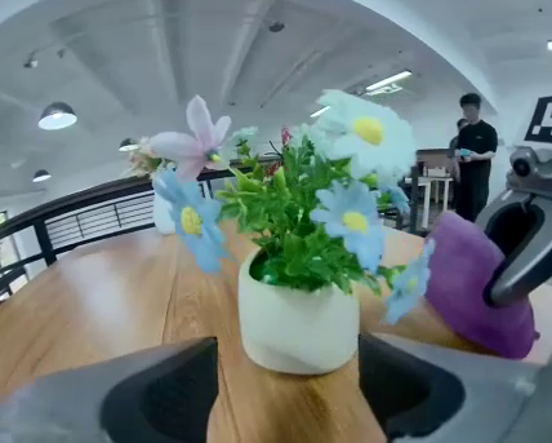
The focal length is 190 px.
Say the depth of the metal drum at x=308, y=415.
Not in the image.
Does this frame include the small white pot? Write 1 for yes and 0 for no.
1
